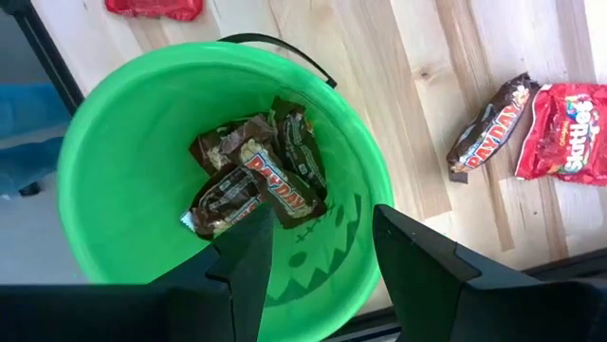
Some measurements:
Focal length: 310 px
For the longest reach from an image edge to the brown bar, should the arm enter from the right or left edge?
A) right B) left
B
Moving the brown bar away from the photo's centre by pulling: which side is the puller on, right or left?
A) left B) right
B
